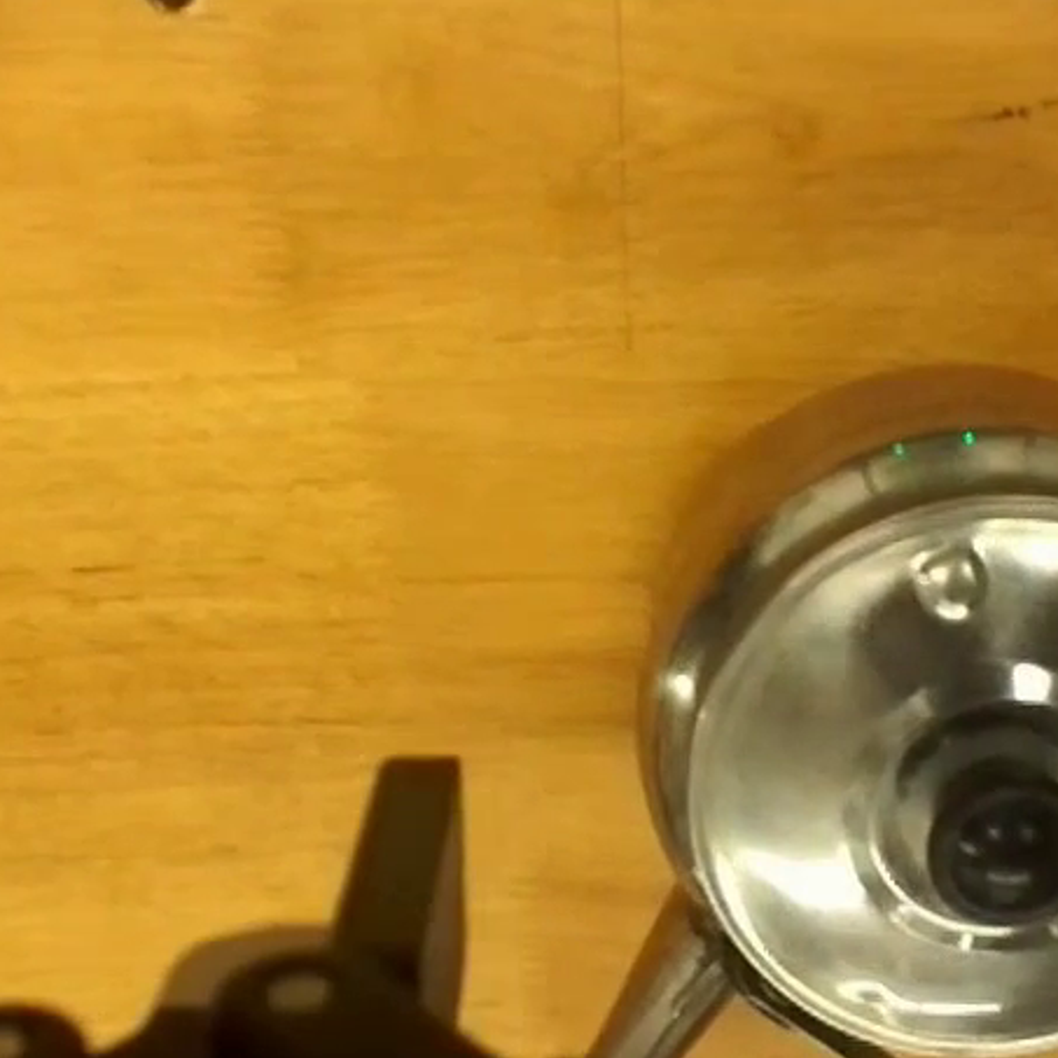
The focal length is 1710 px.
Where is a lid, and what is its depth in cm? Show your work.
Location: (989, 755)
Edge pixels: (959, 1054), (1026, 432)
Size in pixels = sqrt((1026 - 959)^2 + (1054 - 432)^2) = 626 px
Real size: about 10.0 cm
Depth = focal length * real size / size in pixels = 1710 * 10.0 / 626 = 27.3 cm
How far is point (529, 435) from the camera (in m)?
0.32
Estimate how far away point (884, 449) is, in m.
0.26
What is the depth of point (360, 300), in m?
0.32
